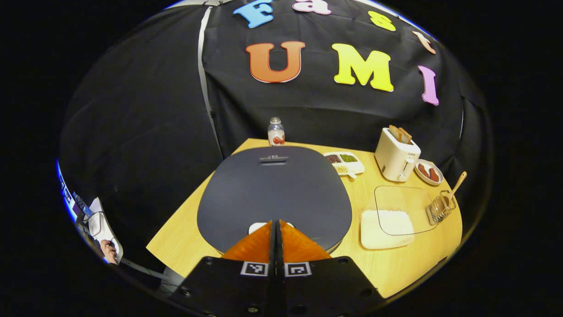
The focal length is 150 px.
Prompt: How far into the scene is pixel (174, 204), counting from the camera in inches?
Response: 29.9 inches

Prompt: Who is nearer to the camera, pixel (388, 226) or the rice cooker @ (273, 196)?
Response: the rice cooker @ (273, 196)

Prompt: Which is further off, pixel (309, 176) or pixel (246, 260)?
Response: pixel (309, 176)

